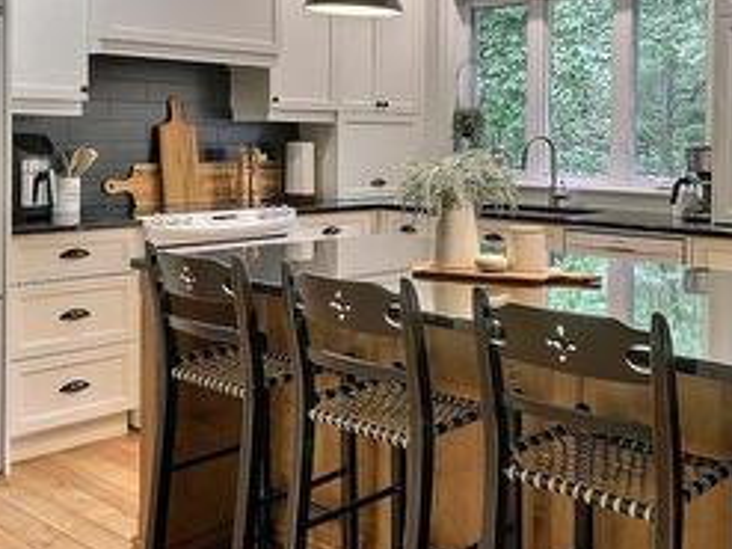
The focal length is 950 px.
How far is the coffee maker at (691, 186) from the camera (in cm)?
471.9
